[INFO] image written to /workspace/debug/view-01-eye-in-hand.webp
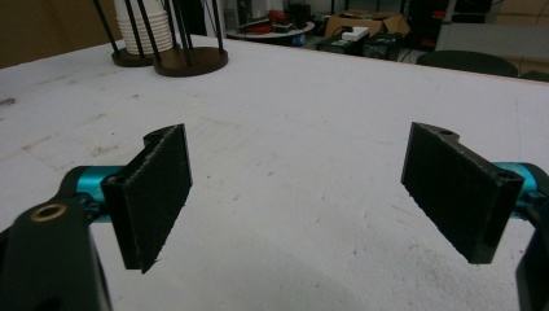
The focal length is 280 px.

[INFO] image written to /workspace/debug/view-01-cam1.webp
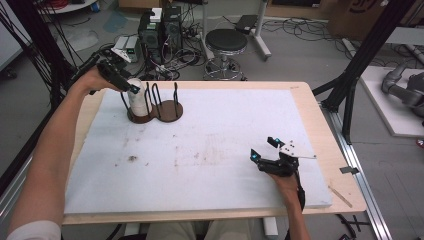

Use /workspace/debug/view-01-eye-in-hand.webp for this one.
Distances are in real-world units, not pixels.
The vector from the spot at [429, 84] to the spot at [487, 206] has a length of 0.289 m.
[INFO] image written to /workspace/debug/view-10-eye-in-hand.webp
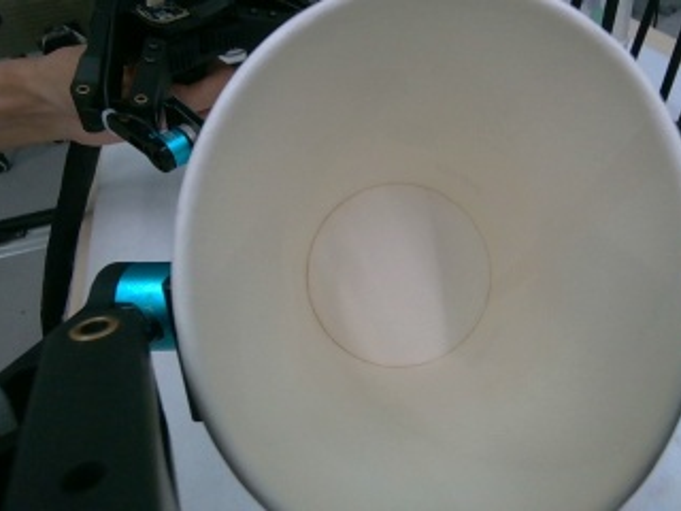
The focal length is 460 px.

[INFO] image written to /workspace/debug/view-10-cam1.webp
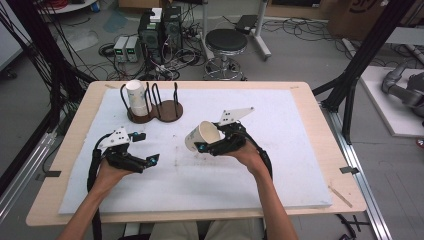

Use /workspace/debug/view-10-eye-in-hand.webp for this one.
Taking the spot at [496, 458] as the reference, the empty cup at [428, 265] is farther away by 0.031 m.
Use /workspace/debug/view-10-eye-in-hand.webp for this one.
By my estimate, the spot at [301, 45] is 0.070 m from the camera.
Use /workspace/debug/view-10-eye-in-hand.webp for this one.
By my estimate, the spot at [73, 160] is 0.311 m from the camera.
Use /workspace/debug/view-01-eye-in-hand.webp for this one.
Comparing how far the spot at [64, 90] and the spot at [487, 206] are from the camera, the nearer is the spot at [487, 206].
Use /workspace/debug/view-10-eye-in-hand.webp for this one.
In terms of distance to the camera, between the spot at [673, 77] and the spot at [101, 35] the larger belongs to the spot at [673, 77].
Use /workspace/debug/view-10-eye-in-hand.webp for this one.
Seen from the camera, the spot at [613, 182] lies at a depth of 0.076 m.
